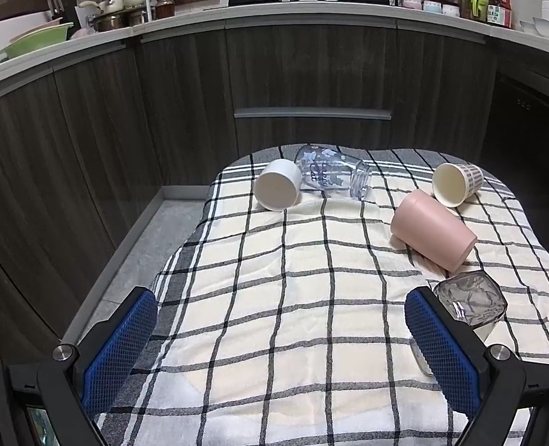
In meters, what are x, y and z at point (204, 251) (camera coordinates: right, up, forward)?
(-0.097, -0.040, 0.409)

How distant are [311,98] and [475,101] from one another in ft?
2.117

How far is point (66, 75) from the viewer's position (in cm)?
64.0

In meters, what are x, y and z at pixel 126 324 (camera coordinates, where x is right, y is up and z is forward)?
(-0.047, -0.033, 0.084)

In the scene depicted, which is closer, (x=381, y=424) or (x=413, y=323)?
(x=413, y=323)

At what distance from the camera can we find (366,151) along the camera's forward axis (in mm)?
624

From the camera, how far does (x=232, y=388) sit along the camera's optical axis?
0.252 meters

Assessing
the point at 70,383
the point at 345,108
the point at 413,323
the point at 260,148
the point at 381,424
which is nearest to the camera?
the point at 70,383

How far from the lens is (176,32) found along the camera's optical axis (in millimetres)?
892

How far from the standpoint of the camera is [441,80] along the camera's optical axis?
34.61 inches

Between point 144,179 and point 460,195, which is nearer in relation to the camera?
point 460,195

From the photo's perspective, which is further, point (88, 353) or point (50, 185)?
point (50, 185)

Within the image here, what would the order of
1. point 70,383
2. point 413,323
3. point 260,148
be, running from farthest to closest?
point 260,148
point 413,323
point 70,383

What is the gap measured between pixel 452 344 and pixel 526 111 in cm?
100.1

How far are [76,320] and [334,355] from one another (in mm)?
856

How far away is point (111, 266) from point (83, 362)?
1.062 meters

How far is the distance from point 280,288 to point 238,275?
5.6cm

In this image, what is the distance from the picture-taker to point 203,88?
1.030 metres

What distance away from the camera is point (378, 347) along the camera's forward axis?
27.6 centimetres

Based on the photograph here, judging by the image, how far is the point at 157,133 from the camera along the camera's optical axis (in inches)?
46.00

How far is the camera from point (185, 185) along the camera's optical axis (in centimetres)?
132.2

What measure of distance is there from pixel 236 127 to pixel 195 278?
865 mm

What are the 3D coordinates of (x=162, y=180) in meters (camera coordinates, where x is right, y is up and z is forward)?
(-0.518, 0.193, 1.317)
